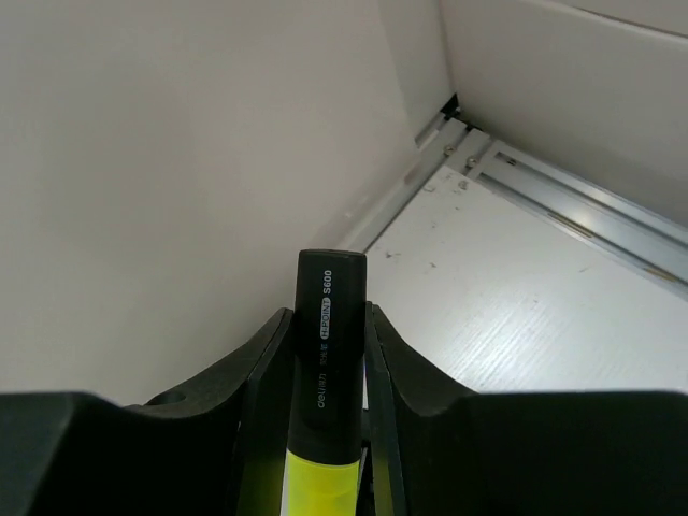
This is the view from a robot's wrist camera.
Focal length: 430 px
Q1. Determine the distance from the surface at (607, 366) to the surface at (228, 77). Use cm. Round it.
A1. Approximately 34 cm.

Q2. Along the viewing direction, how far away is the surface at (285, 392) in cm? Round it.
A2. Roughly 11 cm from the viewpoint.

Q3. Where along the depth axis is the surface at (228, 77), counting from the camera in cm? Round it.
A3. Its depth is about 25 cm.

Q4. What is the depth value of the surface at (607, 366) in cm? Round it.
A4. The camera is 33 cm from the surface at (607, 366).

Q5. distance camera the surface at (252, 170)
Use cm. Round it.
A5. The surface at (252, 170) sits about 30 cm away.

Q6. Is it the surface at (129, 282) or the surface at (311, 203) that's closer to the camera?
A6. That's the surface at (129, 282).

